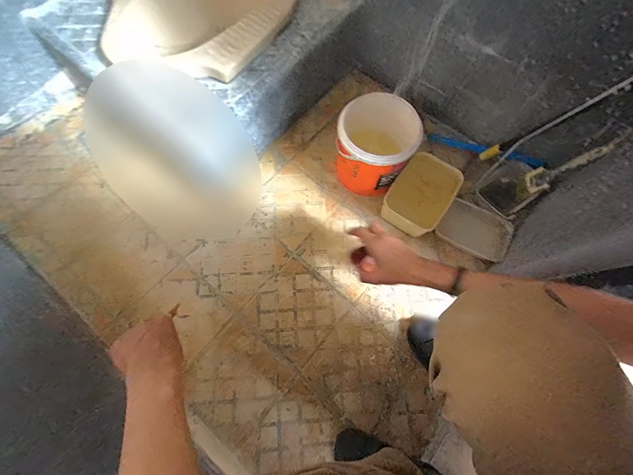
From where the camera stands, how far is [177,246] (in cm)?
72.1

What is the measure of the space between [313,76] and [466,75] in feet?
1.296

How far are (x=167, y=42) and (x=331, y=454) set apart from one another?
105.9 cm

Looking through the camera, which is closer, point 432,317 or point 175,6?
point 432,317

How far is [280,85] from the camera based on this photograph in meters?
0.678

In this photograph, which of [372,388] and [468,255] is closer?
[372,388]

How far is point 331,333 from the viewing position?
64.9cm

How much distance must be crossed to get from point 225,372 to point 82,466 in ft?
0.940

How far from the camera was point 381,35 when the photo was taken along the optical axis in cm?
77.2

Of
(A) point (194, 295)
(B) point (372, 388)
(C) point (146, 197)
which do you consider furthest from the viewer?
(C) point (146, 197)

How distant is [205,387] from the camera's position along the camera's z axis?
597mm

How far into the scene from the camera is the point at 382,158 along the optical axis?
0.593m

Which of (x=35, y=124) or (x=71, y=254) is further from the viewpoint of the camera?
(x=35, y=124)

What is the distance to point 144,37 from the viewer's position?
666 mm

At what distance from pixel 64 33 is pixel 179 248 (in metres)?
0.571

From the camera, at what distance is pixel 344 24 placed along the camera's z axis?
0.721m

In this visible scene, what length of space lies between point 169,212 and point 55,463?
1.807 feet

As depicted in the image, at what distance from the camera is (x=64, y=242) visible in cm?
69.7

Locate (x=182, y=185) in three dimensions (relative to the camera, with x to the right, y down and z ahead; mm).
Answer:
(-374, -144, 764)

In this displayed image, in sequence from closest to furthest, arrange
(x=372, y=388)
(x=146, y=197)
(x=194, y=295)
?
(x=372, y=388), (x=194, y=295), (x=146, y=197)

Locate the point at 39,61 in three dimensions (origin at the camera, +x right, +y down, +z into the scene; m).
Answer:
(-0.747, -0.473, 0.736)

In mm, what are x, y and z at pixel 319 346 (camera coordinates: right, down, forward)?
(7, 254, 639)

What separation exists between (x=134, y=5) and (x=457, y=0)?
2.422 feet
